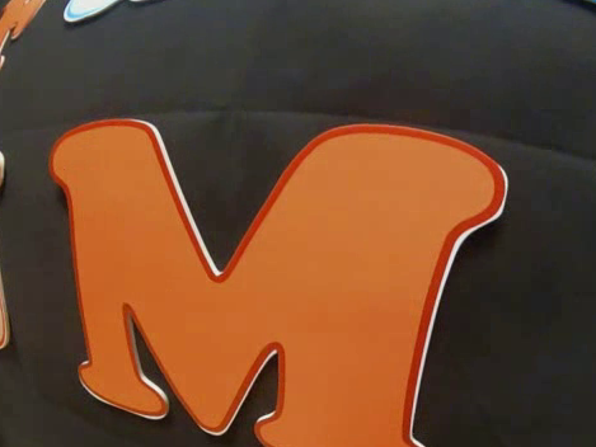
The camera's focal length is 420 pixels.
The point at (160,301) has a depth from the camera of 29 centimetres.
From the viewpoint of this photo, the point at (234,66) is 26 centimetres away.
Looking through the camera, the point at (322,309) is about 25 centimetres away.
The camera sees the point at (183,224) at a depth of 27 centimetres.
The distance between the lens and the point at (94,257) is 31 centimetres.
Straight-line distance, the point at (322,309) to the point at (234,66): 19 centimetres.
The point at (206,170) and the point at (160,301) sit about 11 centimetres from each other.
